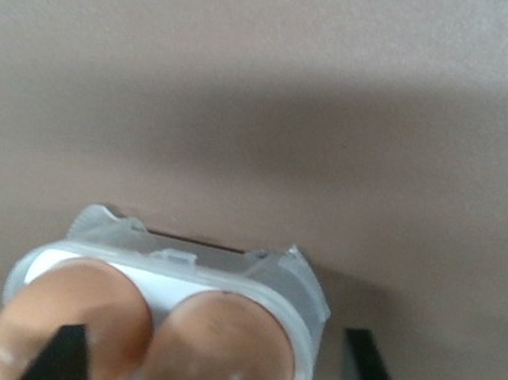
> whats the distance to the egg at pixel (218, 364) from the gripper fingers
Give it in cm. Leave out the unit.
1.8
